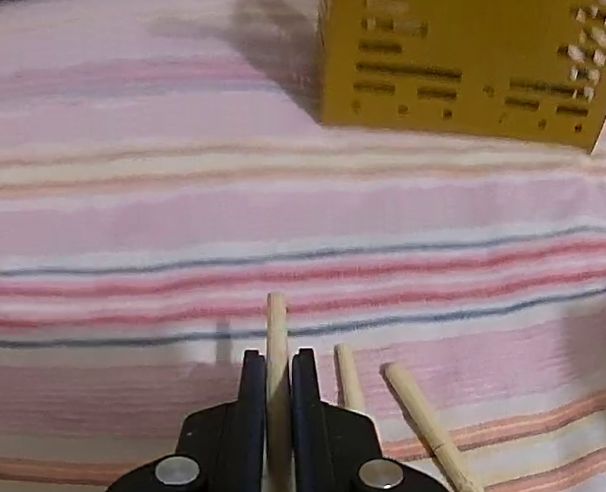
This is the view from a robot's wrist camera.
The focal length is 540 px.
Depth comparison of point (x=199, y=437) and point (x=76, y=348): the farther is point (x=76, y=348).
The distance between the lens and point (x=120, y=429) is 0.145 metres.
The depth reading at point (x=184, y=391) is 0.155 metres.
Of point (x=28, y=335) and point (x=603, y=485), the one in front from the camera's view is point (x=603, y=485).
